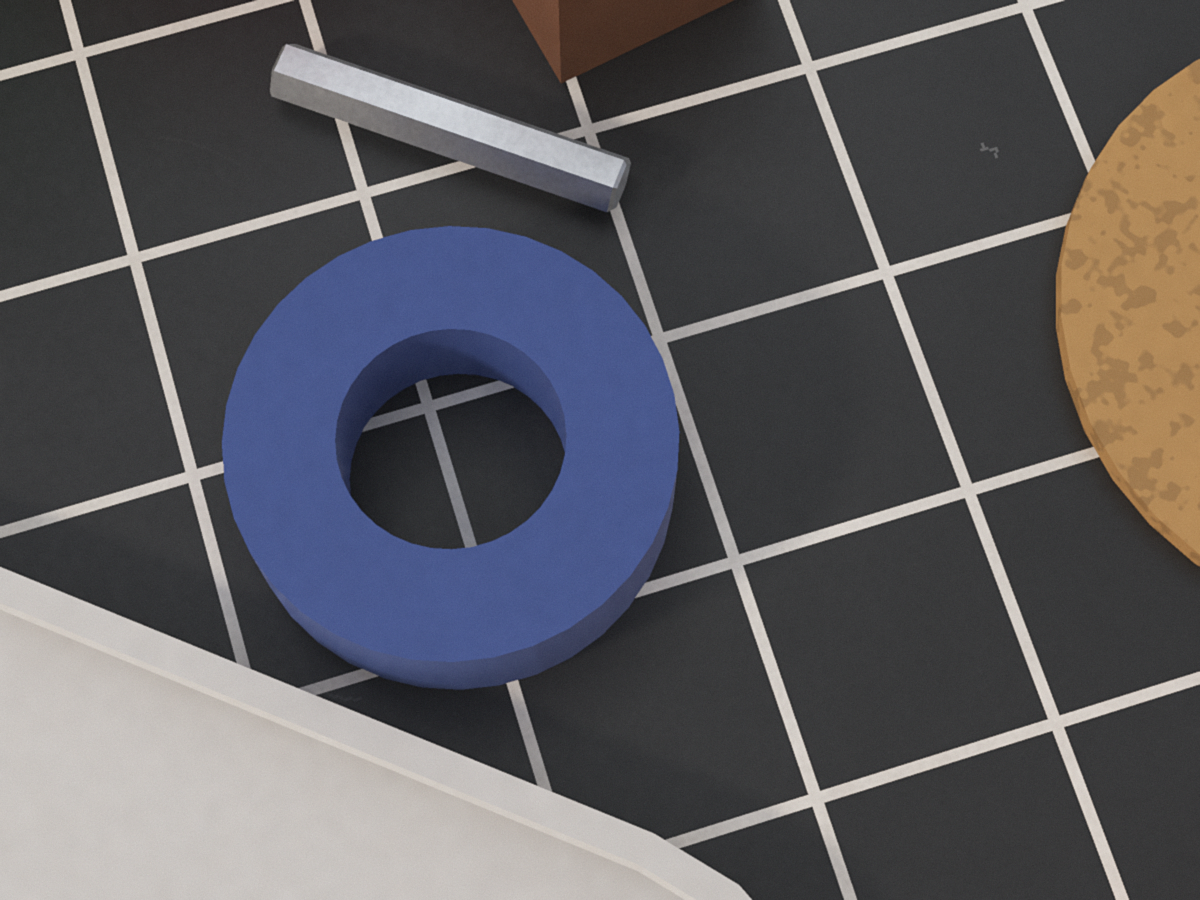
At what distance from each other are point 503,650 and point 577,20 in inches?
3.76

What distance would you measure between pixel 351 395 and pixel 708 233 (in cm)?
6.2

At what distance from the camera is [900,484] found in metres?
0.323

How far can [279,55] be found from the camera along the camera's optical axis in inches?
13.19

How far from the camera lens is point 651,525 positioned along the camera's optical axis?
30.2 cm

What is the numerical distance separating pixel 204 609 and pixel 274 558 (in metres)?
0.023

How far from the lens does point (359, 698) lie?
1.029ft

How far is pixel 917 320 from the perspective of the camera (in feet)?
1.086

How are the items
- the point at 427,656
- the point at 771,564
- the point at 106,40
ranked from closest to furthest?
the point at 427,656 < the point at 771,564 < the point at 106,40

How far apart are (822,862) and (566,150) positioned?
0.363 feet

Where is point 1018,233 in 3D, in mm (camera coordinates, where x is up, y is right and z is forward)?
(33, 64, 335)

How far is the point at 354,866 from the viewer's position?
0.304 meters

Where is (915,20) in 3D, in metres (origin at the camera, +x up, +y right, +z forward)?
(0.067, 0.049, 0.346)

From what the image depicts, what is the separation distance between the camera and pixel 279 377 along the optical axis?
30.8 centimetres

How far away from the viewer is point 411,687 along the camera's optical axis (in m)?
0.314

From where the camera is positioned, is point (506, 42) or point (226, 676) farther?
point (506, 42)

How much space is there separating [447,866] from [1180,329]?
13.2 centimetres

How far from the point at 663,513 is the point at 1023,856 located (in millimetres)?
70

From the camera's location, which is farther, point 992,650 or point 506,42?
point 506,42

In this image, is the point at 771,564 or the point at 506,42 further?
the point at 506,42

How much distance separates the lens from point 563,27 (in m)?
0.326

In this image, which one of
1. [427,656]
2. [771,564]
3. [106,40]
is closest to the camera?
[427,656]

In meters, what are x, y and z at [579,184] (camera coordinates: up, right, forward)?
(0.040, -0.003, 0.330)
